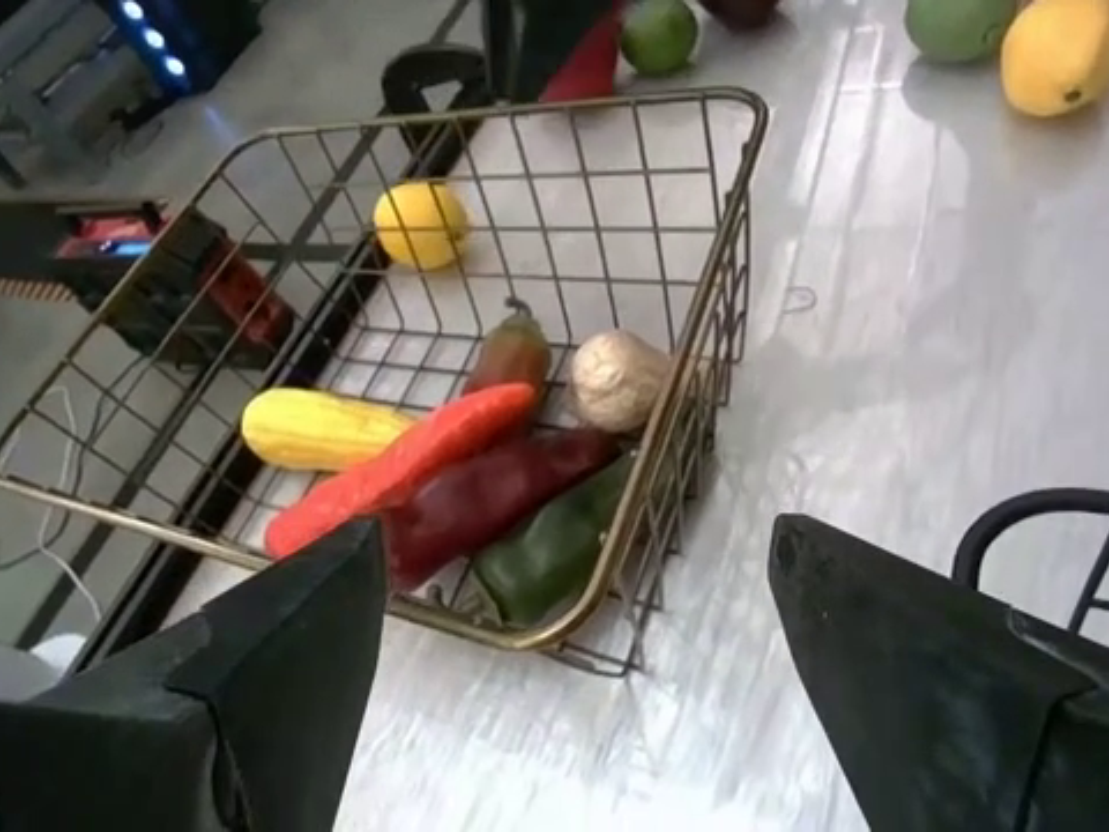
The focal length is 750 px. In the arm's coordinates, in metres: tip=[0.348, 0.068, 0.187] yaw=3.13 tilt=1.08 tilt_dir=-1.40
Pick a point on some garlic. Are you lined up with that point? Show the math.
Garlic: pixel (615, 377)
Spot straight below the gripper: below the picture
Gap right in the picture ≈ -0.013 m
Gap up in the picture ≈ 0.169 m
Picture right, in the arm's axes = (cos(yaw), sin(yaw)) = (cos(3.13), sin(3.13)) = (-1.000, 0.012)
Picture up, in the arm's axes = (-sin(yaw), cos(yaw)) = (-0.012, -1.000)
Move = gap right × picture right + gap up × picture up = -0.013 × (-1.000, 0.012) + 0.169 × (-0.012, -1.000) = (0.011, -0.169) m
Goal = tip + move = (0.348, 0.068) + (0.011, -0.169) = (0.359, -0.101) m
Length of the move = √(0.011² + (-0.169)²) = 0.169 m
Lined up (within 0.02 m)? 0.169 ≥ 0.02, so no
